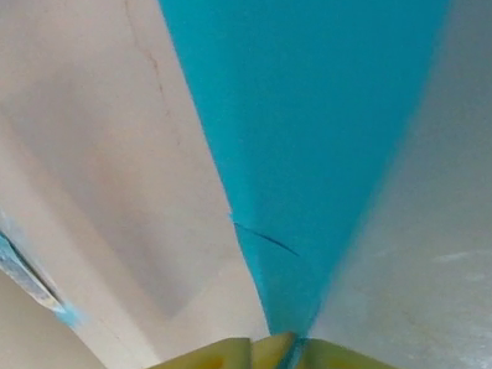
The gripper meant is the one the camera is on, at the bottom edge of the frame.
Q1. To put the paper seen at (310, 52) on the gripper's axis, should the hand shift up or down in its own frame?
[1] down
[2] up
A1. [2] up

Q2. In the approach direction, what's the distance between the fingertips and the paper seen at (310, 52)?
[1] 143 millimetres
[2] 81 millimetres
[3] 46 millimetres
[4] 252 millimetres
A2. [3] 46 millimetres

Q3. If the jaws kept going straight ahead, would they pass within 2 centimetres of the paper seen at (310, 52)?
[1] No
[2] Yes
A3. [1] No

